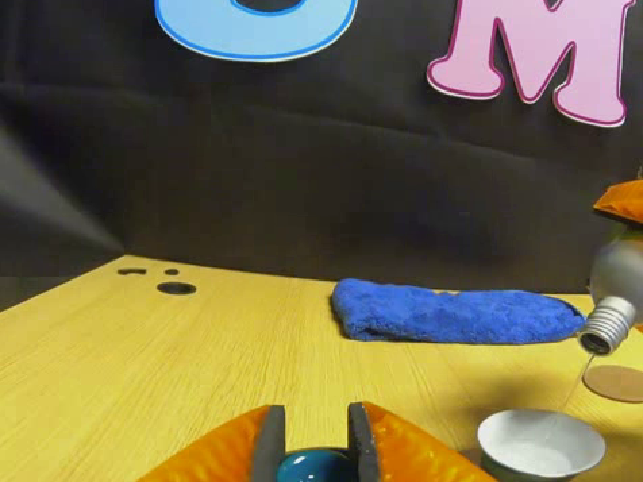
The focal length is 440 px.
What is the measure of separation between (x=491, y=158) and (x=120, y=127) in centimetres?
55.6

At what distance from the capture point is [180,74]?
1.772ft

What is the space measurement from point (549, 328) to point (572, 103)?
392 mm

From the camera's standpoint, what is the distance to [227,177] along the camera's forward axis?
615mm

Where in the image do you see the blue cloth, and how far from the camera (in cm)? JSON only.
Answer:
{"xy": [454, 313], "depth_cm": 50.8}

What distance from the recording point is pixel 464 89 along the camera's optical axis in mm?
562

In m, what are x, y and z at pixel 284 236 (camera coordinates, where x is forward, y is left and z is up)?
(0.658, 0.057, 0.007)

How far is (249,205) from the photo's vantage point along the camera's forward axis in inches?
25.05

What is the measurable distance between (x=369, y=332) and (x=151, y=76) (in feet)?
1.594

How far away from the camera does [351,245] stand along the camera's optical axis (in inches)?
26.07

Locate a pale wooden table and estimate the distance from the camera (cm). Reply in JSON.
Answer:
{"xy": [62, 390], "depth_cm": 26.3}

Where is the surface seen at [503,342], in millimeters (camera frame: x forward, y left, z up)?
(475, -217, -140)

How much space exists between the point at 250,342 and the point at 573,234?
0.567 meters

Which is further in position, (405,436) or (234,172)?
(234,172)

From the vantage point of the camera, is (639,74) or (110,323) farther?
(639,74)

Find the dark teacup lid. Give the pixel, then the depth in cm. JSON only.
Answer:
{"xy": [314, 475], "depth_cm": 10.3}

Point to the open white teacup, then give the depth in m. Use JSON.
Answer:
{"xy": [539, 446], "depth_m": 0.215}

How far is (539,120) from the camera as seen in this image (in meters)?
0.581

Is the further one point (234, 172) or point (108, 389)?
point (234, 172)

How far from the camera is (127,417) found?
0.829 ft

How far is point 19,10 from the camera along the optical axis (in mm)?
457

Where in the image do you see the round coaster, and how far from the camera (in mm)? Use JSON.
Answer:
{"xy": [623, 382], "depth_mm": 346}
